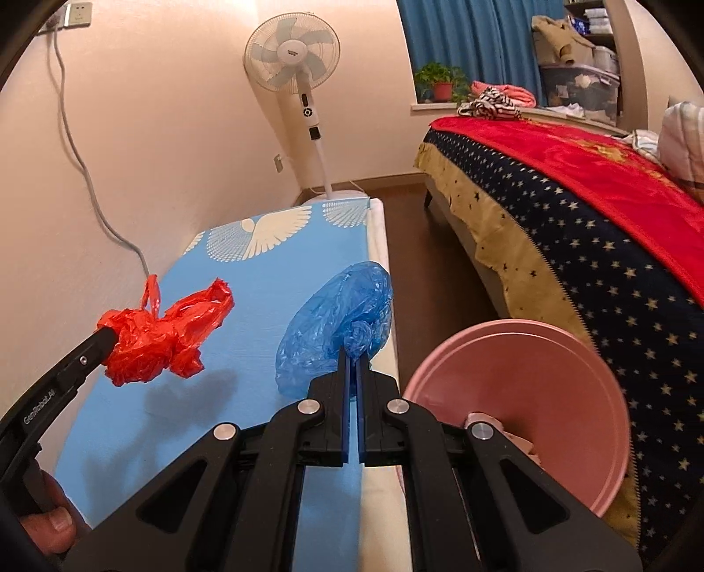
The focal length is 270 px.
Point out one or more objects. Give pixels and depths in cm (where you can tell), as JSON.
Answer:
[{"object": "table", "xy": [257, 293], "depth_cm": 38.7}, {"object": "blue plastic bag", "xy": [334, 320], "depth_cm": 13.3}, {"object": "pink basin", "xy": [519, 414], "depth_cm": 30.6}, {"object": "bed", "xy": [593, 229]}]

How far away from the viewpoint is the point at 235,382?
10.44 inches

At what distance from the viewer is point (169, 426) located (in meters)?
0.224

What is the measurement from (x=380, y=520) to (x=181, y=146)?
2.717ft

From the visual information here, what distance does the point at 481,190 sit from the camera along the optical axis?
506 millimetres

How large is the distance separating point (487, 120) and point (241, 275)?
84.9cm

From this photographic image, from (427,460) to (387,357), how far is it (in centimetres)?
20.1

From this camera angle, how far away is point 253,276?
42.6cm

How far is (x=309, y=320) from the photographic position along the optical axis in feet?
0.489

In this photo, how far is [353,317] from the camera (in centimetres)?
13.0

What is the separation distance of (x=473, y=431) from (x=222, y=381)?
279mm

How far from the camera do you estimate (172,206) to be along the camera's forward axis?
0.533 metres

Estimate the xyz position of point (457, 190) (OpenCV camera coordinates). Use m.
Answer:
(0.291, -0.272, 0.669)

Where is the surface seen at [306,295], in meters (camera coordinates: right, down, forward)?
(-0.059, 0.008, 0.356)

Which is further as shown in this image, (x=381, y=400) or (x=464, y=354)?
(x=464, y=354)

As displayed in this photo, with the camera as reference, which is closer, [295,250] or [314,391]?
[314,391]

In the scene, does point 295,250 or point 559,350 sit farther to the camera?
point 295,250

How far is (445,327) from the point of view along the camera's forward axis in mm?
736
